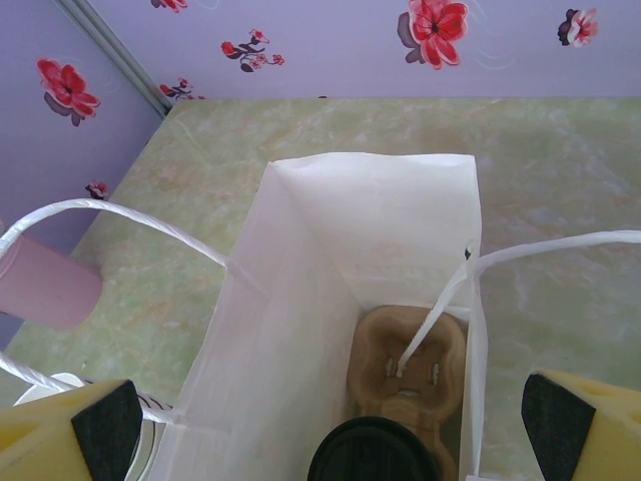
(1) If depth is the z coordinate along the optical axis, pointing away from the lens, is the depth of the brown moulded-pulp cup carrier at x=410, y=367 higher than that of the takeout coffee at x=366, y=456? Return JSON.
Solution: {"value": "yes"}
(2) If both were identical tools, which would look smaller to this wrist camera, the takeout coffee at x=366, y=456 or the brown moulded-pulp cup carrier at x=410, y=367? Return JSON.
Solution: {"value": "the brown moulded-pulp cup carrier"}
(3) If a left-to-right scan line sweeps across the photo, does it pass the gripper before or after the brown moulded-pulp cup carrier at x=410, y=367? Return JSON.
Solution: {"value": "before"}
